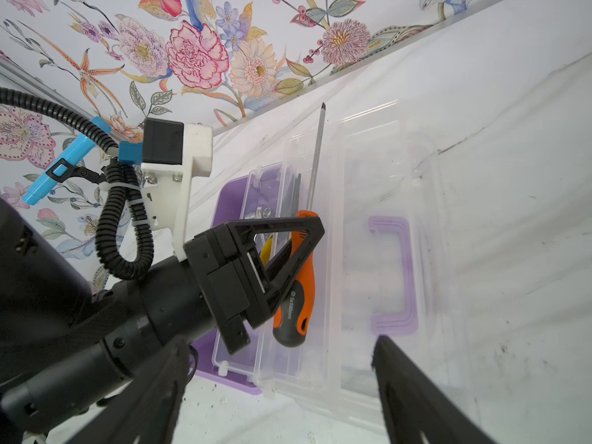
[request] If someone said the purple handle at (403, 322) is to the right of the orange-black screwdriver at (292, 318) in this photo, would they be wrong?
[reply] No.
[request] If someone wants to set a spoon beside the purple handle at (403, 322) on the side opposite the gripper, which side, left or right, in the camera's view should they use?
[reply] Right.
